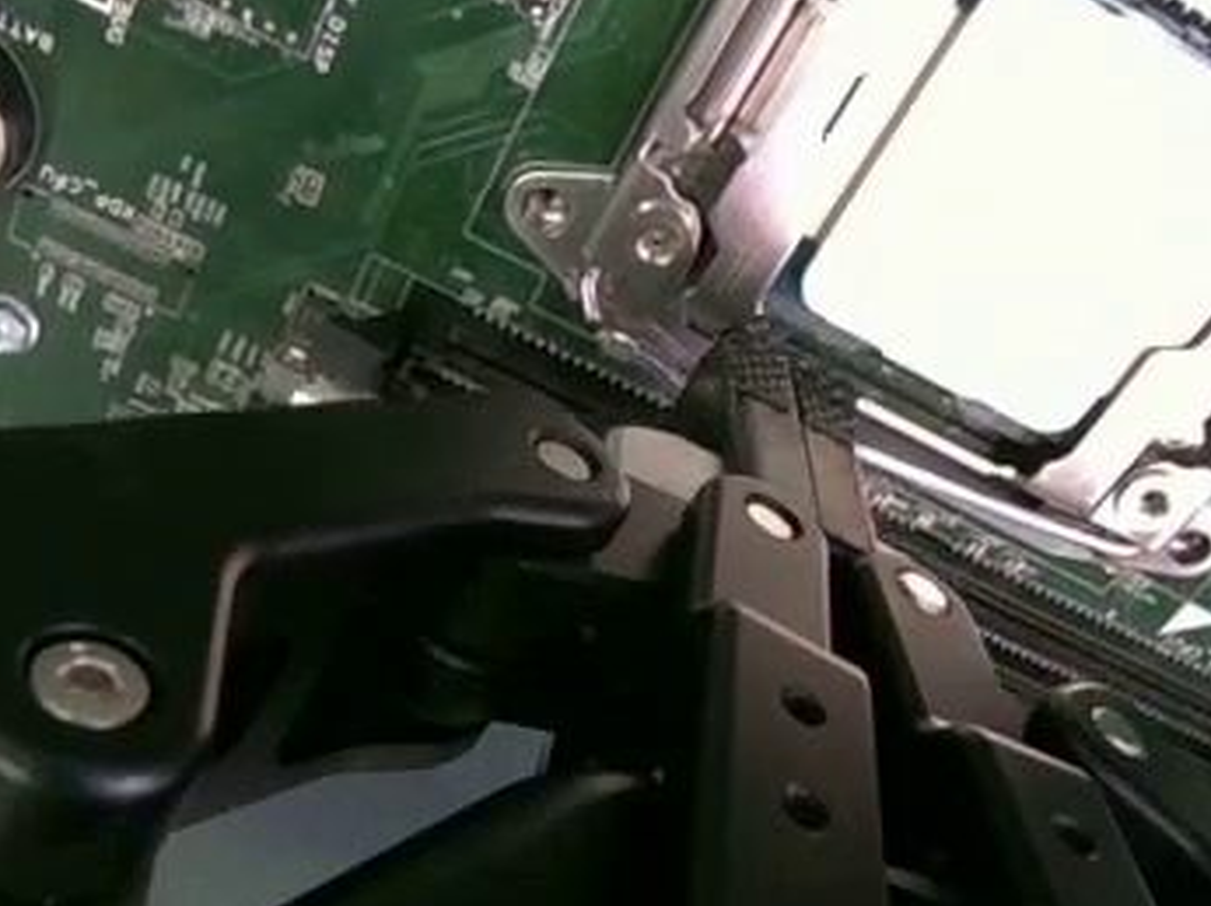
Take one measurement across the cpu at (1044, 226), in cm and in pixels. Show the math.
True size: about 4.4 cm
Endpoints: (948, 387), (1161, 33)
Size in pixels = sqrt((1161 - 948)^2 + (387 - 33)^2) = 413 px
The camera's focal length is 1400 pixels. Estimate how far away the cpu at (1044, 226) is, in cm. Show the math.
Distance from the camera = focal length * true size / size in pixels = 1400 * 4.4 / 413 = 14.9 cm
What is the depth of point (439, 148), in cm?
15.7
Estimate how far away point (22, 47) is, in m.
0.153
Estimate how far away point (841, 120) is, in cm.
14.6
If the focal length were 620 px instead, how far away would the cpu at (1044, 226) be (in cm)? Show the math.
Distance from the camera = focal length * true size / size in pixels = 620 * 4.4 / 413 = 6.6 cm
